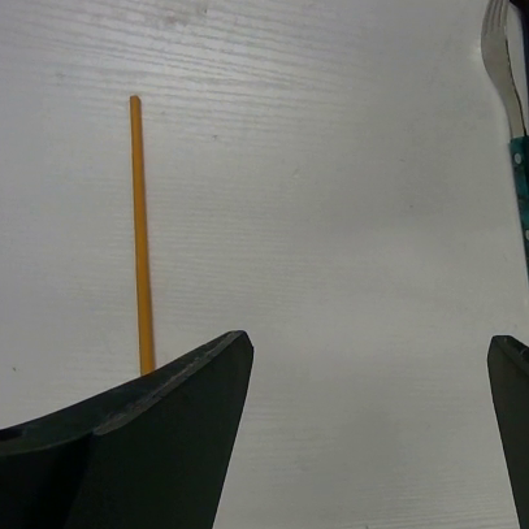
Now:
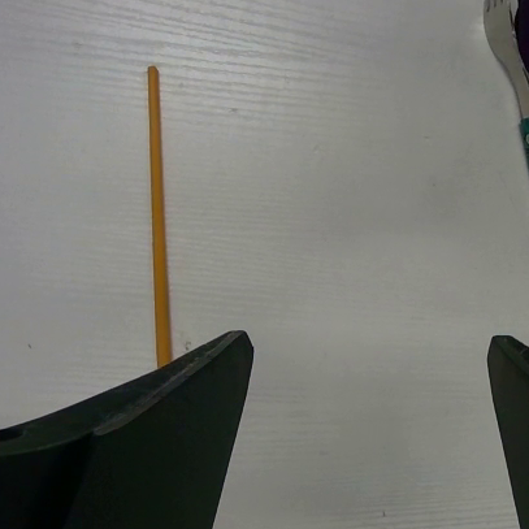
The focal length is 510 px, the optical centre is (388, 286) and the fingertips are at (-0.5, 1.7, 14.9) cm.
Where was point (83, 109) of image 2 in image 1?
[67, 138]
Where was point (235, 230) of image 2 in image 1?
[217, 253]
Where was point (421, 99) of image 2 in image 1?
[406, 123]
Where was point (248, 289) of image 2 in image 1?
[231, 310]
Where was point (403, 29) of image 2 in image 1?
[385, 56]
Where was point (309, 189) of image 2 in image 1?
[290, 212]
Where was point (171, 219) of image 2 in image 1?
[154, 242]
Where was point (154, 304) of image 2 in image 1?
[137, 326]
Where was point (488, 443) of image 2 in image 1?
[468, 456]
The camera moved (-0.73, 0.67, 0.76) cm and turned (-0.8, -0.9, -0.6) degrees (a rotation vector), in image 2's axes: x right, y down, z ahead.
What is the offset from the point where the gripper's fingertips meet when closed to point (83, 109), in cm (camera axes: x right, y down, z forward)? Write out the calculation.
Same point in image 1: (67, 138)
Lens distortion: small
Corrected for the turn = (67, 138) rotated by (0.8, 0.9, 0.6) degrees = (78, 128)
Shift in y = 128 - 109 = 19 px
Pixels from centre = 128 - 286 = -158 px
Depth = (focal length * move down - pixels from centre * move ahead) / shift = (510 * 0.67 - (-158) * 0.76) / 19 = (341.7 - (-120.08)) / 19 = 461.78 / 19 = 24.3 cm
Right of the camera: about -14.7 cm
Down from the camera: about -8.5 cm
From the fingertips = (right, down, depth) - fingertips = (-14.7, -8.5, 24.3) - (-0.5, 1.7, 14.9) = (-14.2, -10.2, 9.4) cm
Between the fingers? no
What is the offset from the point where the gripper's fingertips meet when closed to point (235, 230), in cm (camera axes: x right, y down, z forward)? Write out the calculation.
Same point in image 1: (217, 253)
Lens distortion: small
Corrected for the turn = (217, 253) rotated by (0.8, 0.9, 0.6) degrees = (226, 244)
Shift in y = 244 - 230 = 14 px
Pixels from centre = 244 - 286 = -42 px
Depth = (focal length * move down - pixels from centre * move ahead) / shift = (510 * 0.67 - (-42) * 0.76) / 14 = (341.7 - (-31.92)) / 14 = 373.62 / 14 = 26.7 cm
Right of the camera = (x - centre x) * depth / focal length = (235 - 388) * 26.7 / 510 = -8.0 cm
Down from the camera = (y - centre y) * depth / focal length = (230 - 286) * 26.7 / 510 = -2.9 cm
From the fingertips = (right, down, depth) - fingertips = (-8.0, -2.9, 26.7) - (-0.5, 1.7, 14.9) = (-7.5, -4.6, 11.8) cm
Between the fingers? no
